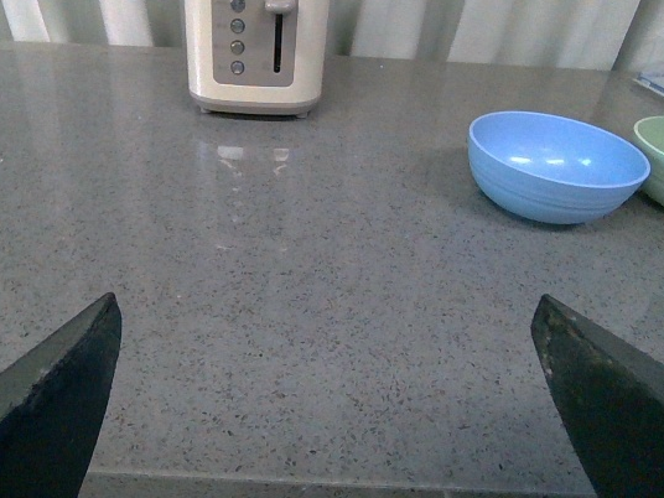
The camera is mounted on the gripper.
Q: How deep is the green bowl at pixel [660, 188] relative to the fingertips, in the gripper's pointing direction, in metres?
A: 0.287 metres
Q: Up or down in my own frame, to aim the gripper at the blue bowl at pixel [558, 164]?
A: Down
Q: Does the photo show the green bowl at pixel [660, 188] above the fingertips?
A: Yes
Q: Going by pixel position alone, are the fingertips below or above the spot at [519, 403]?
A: Above
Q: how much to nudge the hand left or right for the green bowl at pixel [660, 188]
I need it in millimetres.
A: Right by 316 millimetres
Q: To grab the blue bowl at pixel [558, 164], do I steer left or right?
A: Right
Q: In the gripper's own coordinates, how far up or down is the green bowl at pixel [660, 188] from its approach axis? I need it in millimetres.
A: Down by 123 millimetres
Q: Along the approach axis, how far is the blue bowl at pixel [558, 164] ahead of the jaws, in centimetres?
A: 32.9 centimetres
